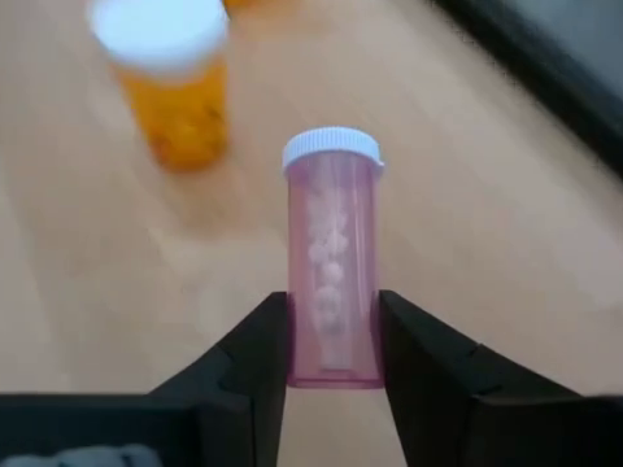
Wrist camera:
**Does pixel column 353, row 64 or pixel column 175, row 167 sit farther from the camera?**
pixel column 353, row 64

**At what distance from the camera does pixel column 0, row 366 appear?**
roughly 5.6 in

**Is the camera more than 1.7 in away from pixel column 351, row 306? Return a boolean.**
true

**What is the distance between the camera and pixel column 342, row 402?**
roughly 5.9 in

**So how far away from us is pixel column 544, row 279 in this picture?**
roughly 7.1 in

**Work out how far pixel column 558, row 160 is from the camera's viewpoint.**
roughly 8.4 in

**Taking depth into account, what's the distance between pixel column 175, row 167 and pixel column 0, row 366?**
roughly 4.0 in

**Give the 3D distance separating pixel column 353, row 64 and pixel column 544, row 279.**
roughly 5.7 in

